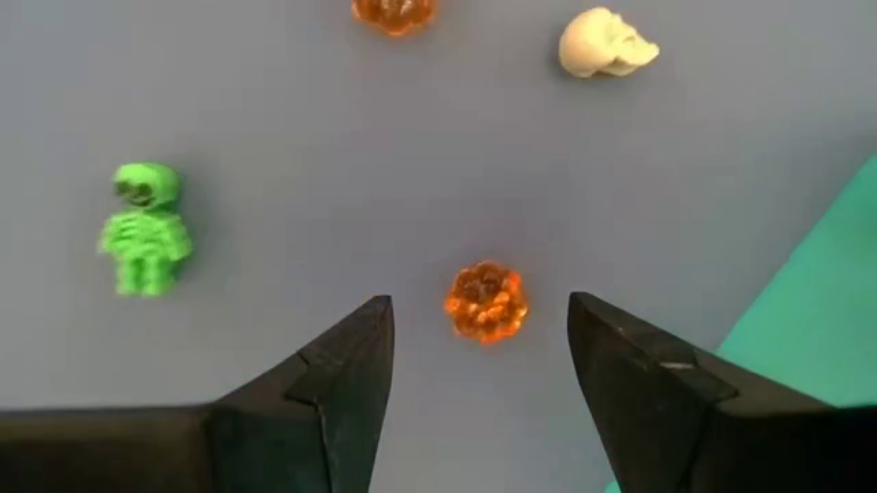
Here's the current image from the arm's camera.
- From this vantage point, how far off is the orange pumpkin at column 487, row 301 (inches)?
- 5.1 in
